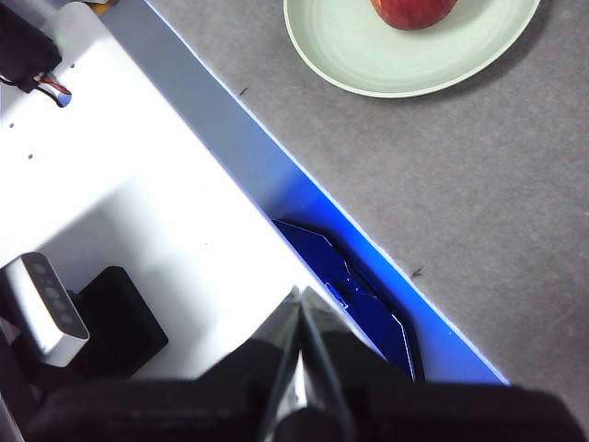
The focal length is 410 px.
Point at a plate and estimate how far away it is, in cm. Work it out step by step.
Pixel: (373, 59)
Opposite edges: (295, 48), (507, 48)
Apparent span = 507 - 295 = 212 px
True span ~ 16.1 cm
Depth = focal length * true span / apparent span = 410 * 16.1 / 212 = 31.1 cm
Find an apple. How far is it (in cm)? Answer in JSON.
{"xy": [403, 14], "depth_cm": 30.7}
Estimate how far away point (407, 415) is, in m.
0.053
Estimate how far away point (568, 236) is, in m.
0.281
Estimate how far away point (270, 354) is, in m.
0.089
